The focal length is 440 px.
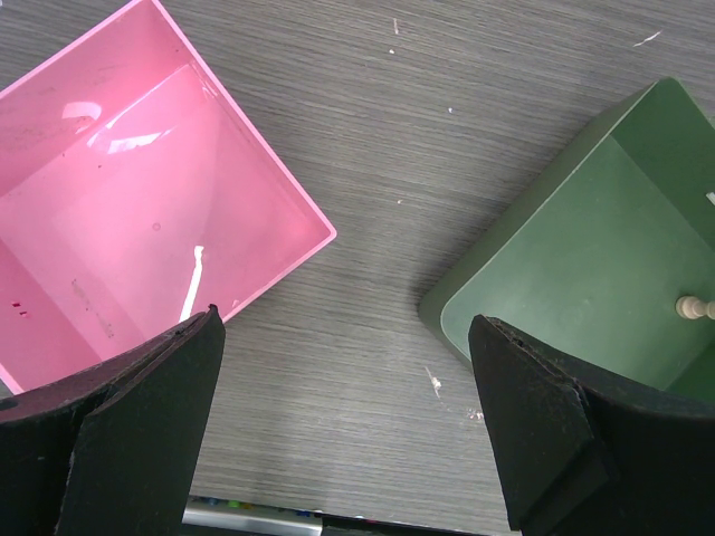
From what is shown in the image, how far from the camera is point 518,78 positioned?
303mm

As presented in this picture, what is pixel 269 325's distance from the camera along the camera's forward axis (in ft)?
0.94

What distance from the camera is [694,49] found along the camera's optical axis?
318 millimetres

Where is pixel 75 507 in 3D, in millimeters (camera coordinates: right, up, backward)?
(-44, -37, -68)

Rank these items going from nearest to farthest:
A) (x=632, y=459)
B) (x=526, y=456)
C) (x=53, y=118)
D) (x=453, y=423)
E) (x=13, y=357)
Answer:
(x=632, y=459) → (x=526, y=456) → (x=13, y=357) → (x=53, y=118) → (x=453, y=423)

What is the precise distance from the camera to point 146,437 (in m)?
0.09

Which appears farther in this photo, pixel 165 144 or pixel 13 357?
pixel 165 144

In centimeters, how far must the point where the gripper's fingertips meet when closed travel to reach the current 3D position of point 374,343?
14.9

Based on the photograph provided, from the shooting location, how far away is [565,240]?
0.31m

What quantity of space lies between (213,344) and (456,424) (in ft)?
0.71

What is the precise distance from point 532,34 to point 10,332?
366mm

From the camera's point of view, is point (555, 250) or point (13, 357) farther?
point (555, 250)

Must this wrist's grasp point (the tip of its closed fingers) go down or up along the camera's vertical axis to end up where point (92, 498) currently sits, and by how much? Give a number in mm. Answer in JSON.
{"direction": "down", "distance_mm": 19}

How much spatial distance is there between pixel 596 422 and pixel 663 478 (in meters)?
0.02

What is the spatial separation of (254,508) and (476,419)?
162mm

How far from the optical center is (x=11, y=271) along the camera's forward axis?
0.827 ft

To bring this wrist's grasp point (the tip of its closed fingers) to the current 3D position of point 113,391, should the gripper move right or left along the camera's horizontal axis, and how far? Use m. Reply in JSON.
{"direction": "left", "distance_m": 0.042}

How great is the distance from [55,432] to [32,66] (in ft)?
0.98

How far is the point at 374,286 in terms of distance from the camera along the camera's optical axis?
0.29 m

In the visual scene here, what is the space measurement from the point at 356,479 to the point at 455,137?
0.791 feet

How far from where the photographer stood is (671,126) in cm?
26.8

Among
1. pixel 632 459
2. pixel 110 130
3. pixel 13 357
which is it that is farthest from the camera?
pixel 110 130

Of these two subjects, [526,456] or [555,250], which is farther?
[555,250]

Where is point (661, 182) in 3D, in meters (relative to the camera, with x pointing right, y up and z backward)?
(0.216, 0.063, -0.308)

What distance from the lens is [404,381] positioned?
297 millimetres

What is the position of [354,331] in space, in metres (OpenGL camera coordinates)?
(-0.003, -0.040, -0.293)

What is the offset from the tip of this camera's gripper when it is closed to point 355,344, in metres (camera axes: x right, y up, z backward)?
(0.001, -0.031, -0.144)
